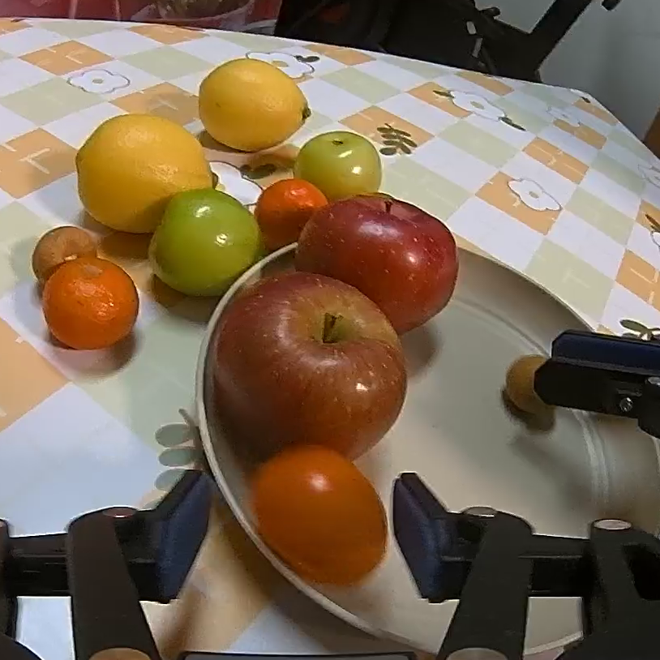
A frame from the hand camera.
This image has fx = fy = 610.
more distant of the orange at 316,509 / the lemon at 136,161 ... The lemon.
